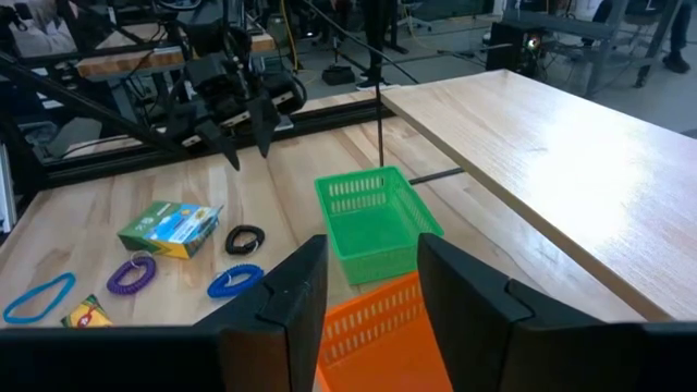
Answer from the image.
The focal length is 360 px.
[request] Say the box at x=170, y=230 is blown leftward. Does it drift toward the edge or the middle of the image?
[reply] the edge
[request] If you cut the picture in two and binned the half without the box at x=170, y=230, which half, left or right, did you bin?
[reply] right
